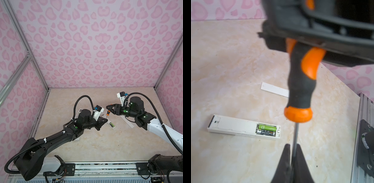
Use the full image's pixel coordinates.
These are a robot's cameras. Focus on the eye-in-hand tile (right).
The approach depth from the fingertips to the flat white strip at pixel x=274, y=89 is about 25.2 centimetres.
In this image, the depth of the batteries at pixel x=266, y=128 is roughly 24.6 centimetres.
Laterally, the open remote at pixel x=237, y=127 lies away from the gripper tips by 11.4 centimetres left.
